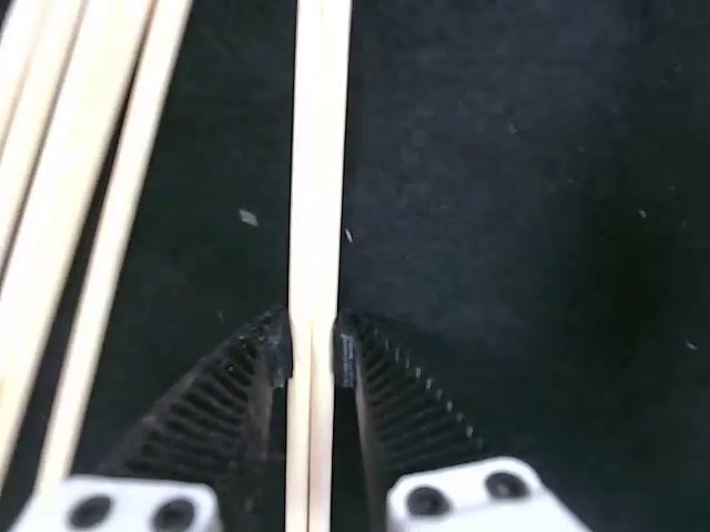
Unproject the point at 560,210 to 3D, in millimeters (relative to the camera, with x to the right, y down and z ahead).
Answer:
(51, -12, 123)

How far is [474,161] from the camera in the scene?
0.392 ft

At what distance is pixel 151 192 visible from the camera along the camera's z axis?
0.392 feet

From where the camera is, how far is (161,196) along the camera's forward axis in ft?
0.393

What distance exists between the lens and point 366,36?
0.113m

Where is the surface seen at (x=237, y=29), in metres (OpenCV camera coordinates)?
(-0.025, -0.051, 0.112)

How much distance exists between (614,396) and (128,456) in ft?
0.388

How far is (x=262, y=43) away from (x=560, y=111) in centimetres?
7.0

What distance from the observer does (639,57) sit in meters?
0.115

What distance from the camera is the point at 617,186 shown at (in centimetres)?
12.2

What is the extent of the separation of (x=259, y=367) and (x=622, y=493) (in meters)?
0.109

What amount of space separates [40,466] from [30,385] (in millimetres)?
24

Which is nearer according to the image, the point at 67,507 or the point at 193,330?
the point at 67,507

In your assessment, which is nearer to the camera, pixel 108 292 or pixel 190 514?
pixel 190 514

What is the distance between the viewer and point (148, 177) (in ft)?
0.389

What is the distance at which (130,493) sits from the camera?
0.074m

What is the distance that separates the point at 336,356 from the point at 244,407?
0.028 metres

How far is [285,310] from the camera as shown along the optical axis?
0.123 meters

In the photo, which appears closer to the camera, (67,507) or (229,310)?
(67,507)

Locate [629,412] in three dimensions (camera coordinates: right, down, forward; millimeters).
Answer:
(75, 41, 135)

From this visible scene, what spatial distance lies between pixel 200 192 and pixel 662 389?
0.130 meters
